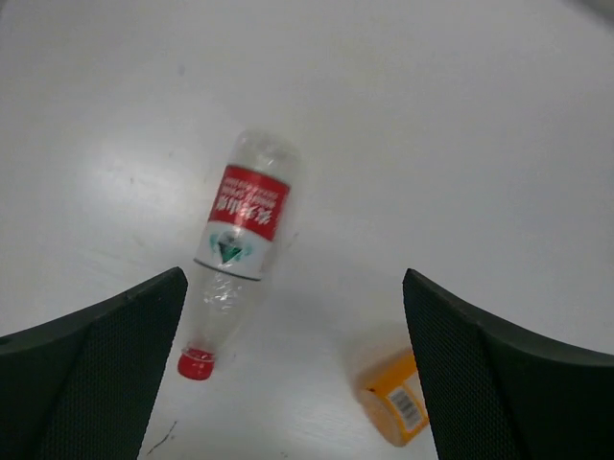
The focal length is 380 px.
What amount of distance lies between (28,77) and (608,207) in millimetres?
658

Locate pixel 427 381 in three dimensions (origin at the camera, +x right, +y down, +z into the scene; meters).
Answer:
(0.037, 0.046, 0.116)

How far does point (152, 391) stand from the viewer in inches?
4.67

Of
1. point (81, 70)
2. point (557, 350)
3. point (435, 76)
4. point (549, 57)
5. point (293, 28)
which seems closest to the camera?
point (557, 350)

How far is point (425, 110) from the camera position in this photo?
0.416 metres

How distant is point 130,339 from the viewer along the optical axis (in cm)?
10.4

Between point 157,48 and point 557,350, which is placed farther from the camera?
point 157,48

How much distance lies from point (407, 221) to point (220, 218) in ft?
0.680

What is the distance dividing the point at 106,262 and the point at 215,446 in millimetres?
210

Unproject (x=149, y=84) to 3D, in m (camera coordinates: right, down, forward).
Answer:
(-0.149, -0.140, 0.353)

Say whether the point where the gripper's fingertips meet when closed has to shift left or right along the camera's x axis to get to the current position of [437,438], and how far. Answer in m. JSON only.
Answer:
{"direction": "right", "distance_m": 0.044}

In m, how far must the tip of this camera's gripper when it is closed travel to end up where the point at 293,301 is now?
0.244

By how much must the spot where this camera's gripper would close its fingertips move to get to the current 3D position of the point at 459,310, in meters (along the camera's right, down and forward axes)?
(0.046, 0.004, -0.050)

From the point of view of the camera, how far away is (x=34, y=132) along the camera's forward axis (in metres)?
0.333

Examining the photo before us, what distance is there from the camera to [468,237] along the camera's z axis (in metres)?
0.431

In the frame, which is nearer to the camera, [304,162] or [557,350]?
[557,350]

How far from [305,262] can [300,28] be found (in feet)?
0.788

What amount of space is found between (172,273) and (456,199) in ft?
1.201

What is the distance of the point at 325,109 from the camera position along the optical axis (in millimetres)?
391

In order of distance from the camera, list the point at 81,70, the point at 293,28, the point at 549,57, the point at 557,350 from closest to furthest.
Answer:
the point at 557,350 → the point at 81,70 → the point at 293,28 → the point at 549,57

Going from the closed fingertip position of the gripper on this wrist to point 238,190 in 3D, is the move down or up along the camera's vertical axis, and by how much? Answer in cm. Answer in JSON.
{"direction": "up", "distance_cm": 5.3}

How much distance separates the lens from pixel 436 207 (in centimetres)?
42.1

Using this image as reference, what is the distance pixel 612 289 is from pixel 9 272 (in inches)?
26.63

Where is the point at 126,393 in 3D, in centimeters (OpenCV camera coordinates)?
(-4.9, 4.4, 10.2)

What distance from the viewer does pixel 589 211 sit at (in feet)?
1.540

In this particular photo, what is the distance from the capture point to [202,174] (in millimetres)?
365
